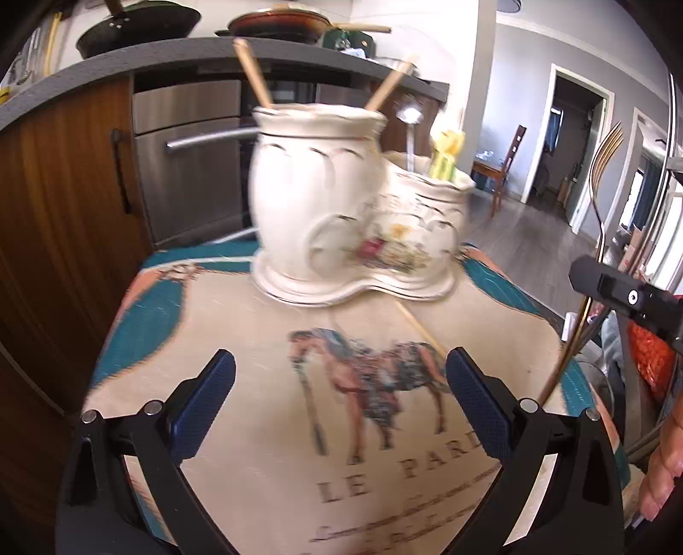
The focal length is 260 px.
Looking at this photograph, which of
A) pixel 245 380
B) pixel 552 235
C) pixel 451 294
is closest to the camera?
pixel 245 380

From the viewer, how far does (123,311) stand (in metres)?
0.183

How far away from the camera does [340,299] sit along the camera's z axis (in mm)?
206

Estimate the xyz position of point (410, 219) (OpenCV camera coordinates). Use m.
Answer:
(0.050, -0.042, 0.174)

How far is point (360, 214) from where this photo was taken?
160 mm

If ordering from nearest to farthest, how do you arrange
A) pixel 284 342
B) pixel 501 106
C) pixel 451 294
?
pixel 284 342 → pixel 451 294 → pixel 501 106

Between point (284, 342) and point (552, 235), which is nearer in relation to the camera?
point (284, 342)

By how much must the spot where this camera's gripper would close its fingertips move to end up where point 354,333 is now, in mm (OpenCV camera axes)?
(13, 7, 73)

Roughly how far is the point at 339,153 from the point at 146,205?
1.385 feet

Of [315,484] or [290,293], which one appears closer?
[315,484]

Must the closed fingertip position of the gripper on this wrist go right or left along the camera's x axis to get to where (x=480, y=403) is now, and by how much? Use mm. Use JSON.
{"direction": "right", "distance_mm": 50}

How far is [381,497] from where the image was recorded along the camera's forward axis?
0.352ft

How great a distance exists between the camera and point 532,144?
7.609 feet

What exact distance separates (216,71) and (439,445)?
27.35 inches

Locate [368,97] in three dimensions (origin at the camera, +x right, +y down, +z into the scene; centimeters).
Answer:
(8.2, -50.2, 59.2)

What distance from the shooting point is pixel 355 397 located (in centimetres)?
16.1

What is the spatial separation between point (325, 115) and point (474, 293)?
0.752 feet

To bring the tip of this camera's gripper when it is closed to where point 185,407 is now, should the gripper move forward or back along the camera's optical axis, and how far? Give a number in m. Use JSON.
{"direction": "back", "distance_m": 0.066}

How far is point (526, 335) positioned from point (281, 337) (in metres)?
0.236

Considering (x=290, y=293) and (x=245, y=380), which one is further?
(x=290, y=293)

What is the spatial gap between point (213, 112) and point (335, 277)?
1.352 feet

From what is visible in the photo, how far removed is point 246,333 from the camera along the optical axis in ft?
0.627

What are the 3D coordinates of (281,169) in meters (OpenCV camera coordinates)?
(-0.033, -0.064, 0.141)

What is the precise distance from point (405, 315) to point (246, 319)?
13.4 centimetres

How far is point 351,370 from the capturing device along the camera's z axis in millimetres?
177

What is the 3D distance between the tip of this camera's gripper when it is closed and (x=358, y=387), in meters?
0.054

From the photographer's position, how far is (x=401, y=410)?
6.10 inches
